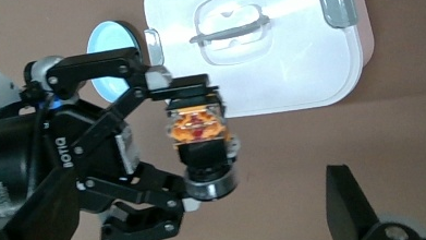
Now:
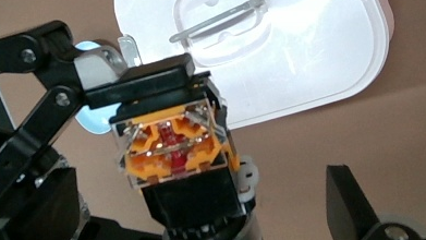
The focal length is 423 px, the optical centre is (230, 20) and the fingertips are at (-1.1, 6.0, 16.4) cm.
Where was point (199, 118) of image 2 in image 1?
[211, 112]
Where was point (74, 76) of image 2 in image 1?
[144, 82]
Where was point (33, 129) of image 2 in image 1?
[120, 108]
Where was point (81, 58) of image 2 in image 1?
[148, 72]
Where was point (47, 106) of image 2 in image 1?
[129, 97]
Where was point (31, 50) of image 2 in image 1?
[124, 66]
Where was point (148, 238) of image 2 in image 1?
[172, 176]
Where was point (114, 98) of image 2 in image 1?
[166, 96]
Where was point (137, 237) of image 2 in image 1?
[166, 175]
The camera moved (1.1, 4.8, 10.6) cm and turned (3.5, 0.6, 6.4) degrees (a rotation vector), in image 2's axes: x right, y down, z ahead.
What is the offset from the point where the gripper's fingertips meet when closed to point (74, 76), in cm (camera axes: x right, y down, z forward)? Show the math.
In image 1: (144, 82)
Lens distortion: small
With the camera's turn undone = (144, 82) rotated by (-3.5, -0.6, -6.4) degrees = (147, 118)
Shift in x = 147 - 74 = 73 px
Pixels from centre = 147 - 230 = -83 px
Depth = (focal length * move right - pixels from centre * move ahead) / shift = (423 * 1.1 - (-83) * 10.6) / 73 = (465.3 - (-879.8)) / 73 = 1345.1 / 73 = 18.4 cm
Right of the camera = (x - centre x) * depth / focal length = (74 - 230) * 18.4 / 423 = -6.8 cm
Down from the camera = (y - centre y) * depth / focal length = (76 - 20) * 18.4 / 423 = 2.4 cm
Offset = (right, down, depth) - fingertips = (-6.8, 2.4, 18.4) - (-1.1, 6.0, 16.4) = (-5.7, -3.6, 2.0) cm
Between the fingers? no
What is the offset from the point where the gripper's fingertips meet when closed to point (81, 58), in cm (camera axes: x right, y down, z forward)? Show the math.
In image 1: (148, 72)
Lens distortion: small
With the camera's turn undone = (148, 72) rotated by (-3.5, -0.6, -6.4) degrees = (150, 108)
Shift in x = 150 - 81 = 69 px
Pixels from centre = 150 - 230 = -80 px
Depth = (focal length * move right - pixels from centre * move ahead) / shift = (423 * 1.1 - (-80) * 10.6) / 69 = (465.3 - (-848)) / 69 = 1313.3 / 69 = 19.0 cm
Right of the camera = (x - centre x) * depth / focal length = (81 - 230) * 19.0 / 423 = -6.7 cm
Down from the camera = (y - centre y) * depth / focal length = (58 - 20) * 19.0 / 423 = 1.7 cm
Offset = (right, down, depth) - fingertips = (-6.7, 1.7, 19.0) - (-1.1, 6.0, 16.4) = (-5.6, -4.3, 2.6) cm
Between the fingers? no
